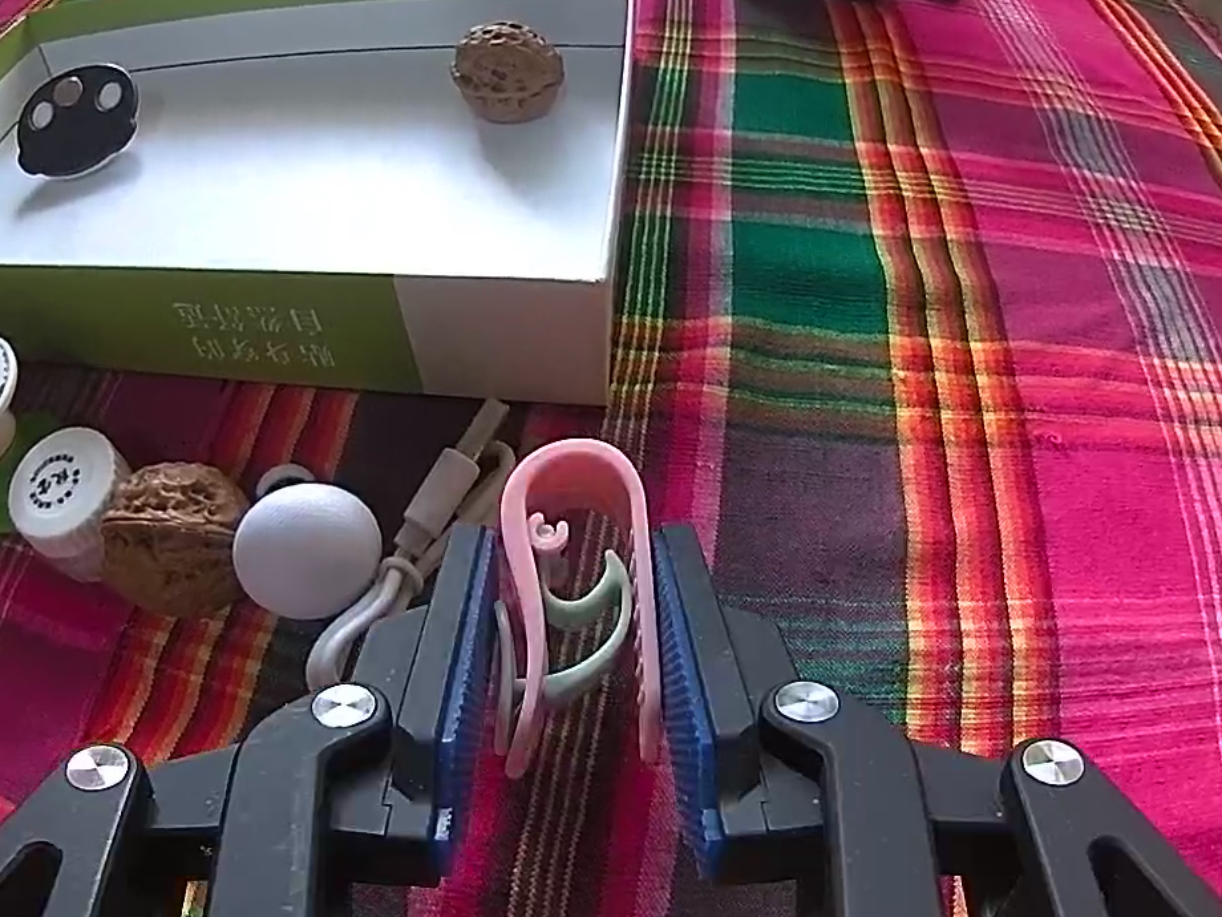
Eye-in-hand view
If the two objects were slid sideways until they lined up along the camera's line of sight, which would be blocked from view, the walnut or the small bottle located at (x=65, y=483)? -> The walnut.
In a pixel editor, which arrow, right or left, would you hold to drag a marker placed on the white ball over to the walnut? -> Right.
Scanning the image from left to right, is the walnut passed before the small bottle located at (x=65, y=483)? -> No.
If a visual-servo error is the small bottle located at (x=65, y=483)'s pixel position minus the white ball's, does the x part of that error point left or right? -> Left.
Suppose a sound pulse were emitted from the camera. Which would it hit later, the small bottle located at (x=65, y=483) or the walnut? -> The walnut.
